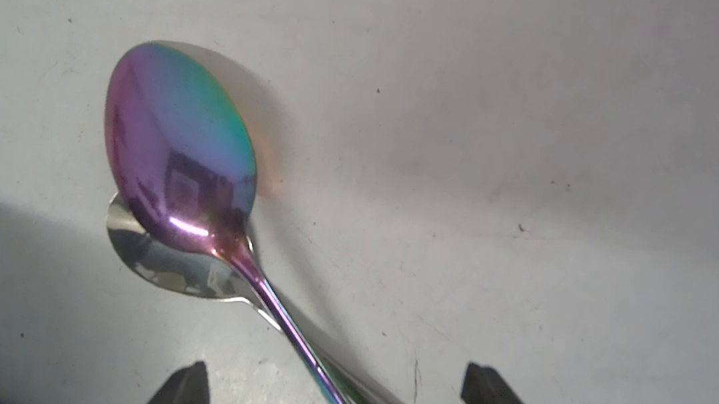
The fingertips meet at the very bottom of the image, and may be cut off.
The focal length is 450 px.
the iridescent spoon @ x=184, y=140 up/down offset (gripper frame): Up 0.029 meters
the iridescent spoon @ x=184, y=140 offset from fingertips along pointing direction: 0.053 meters
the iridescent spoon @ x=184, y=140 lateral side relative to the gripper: Left
